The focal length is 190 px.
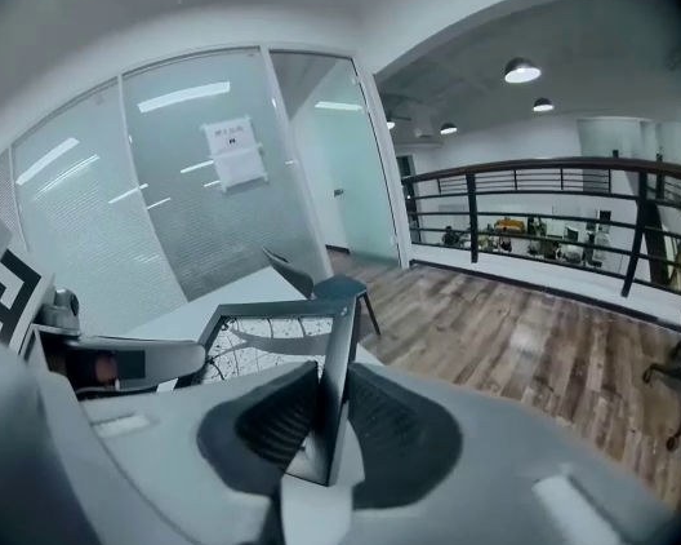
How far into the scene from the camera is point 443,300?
5.054 feet

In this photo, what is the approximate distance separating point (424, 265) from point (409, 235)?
38.3 cm

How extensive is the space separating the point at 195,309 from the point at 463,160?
760.7 centimetres

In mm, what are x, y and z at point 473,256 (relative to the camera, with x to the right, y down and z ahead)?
(1329, -152, 1753)

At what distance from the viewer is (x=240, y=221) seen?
1.265m

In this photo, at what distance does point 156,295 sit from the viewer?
40.62 inches

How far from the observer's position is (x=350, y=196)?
242.1cm

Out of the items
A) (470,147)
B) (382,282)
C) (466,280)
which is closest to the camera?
(466,280)

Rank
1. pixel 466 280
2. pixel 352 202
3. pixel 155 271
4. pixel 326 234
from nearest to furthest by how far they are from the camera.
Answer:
pixel 155 271 < pixel 466 280 < pixel 352 202 < pixel 326 234

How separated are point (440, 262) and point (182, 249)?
232.3 centimetres

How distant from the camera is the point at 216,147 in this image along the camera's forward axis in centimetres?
104.2

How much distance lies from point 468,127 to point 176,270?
24.942 feet

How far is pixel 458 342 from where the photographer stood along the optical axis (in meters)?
1.121

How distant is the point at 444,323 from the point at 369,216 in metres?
1.500

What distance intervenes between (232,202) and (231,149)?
1.241 ft

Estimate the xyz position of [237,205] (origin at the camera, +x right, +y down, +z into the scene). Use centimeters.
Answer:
(-71.7, -46.6, 122.9)

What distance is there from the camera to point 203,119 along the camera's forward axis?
937 millimetres

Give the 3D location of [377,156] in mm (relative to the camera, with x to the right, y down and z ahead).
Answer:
(387, -1180, 1821)

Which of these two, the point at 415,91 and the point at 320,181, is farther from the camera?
the point at 415,91

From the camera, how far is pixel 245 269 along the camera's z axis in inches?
53.49

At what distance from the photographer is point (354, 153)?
6.602ft

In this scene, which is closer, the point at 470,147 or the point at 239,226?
the point at 239,226

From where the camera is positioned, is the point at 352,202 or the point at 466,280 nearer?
the point at 466,280
